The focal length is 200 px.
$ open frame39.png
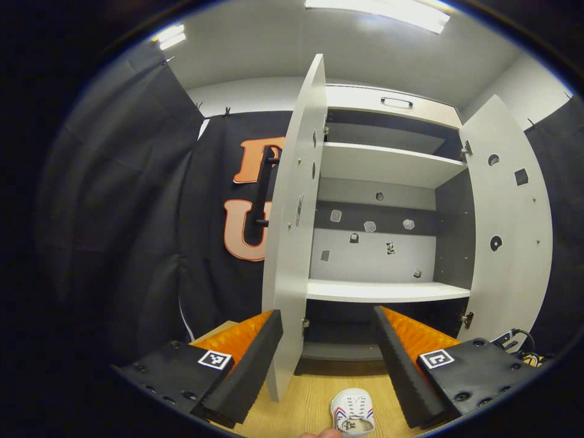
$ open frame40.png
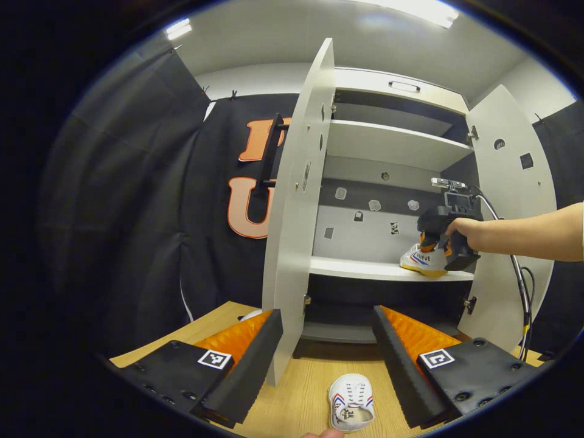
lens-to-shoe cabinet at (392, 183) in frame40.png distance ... 558 millimetres
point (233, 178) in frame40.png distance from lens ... 808 millimetres
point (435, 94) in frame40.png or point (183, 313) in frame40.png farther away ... Point (183, 313) in frame40.png
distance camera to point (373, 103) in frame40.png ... 477 millimetres
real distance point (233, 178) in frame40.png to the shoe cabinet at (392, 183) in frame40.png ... 639 millimetres
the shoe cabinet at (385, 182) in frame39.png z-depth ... 587 millimetres
